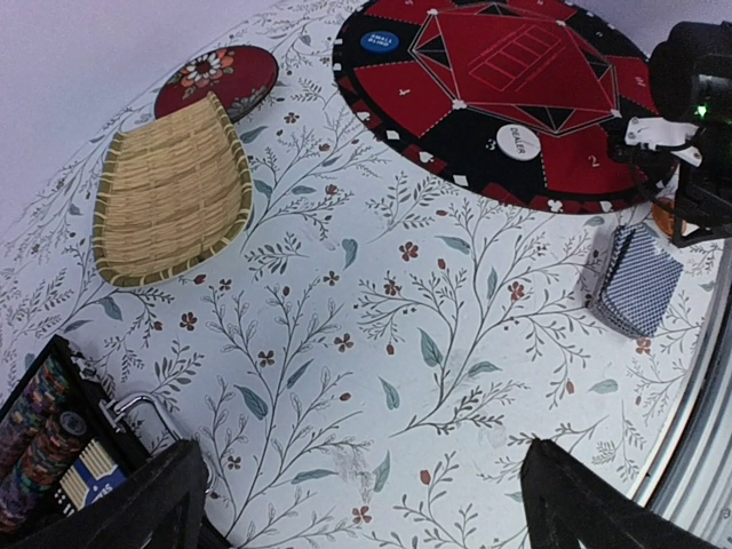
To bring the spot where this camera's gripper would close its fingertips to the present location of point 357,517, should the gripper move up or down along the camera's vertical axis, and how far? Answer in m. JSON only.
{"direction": "down", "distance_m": 0.127}

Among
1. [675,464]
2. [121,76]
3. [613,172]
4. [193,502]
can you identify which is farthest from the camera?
[121,76]

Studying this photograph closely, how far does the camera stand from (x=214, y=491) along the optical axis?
0.252m

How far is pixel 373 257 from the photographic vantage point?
323 millimetres

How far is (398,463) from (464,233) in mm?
194

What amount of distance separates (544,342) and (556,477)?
0.234 metres

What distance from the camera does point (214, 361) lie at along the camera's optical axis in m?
0.294

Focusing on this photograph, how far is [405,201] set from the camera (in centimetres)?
34.3

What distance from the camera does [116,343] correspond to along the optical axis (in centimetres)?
30.4

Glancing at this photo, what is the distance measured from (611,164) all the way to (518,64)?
0.174 m

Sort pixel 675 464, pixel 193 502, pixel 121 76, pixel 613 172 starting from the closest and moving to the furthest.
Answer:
pixel 193 502 → pixel 675 464 → pixel 613 172 → pixel 121 76

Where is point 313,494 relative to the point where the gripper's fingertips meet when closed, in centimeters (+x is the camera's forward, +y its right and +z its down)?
(15.7, -3.6, 11.3)

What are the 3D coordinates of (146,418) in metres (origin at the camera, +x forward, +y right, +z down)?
(0.276, -0.180, 0.124)

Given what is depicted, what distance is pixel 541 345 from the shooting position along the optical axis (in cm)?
28.4

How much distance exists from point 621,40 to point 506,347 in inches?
21.36

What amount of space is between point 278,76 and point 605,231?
0.384 metres

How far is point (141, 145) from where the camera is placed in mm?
363

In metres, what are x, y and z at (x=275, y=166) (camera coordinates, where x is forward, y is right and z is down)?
(0.368, -0.086, -0.101)

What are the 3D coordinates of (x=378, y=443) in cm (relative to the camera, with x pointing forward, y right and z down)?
(26.4, 1.1, 12.6)

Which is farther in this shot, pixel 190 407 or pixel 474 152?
pixel 474 152

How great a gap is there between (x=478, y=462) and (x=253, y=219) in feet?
0.914

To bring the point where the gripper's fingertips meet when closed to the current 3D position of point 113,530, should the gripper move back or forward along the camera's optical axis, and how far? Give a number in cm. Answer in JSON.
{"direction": "back", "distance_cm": 4.2}

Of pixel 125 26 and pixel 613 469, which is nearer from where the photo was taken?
pixel 613 469

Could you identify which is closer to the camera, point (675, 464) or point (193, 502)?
point (193, 502)

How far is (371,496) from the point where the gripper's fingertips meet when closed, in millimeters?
191

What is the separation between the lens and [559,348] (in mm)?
283

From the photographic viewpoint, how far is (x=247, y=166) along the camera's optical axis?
12.78 inches
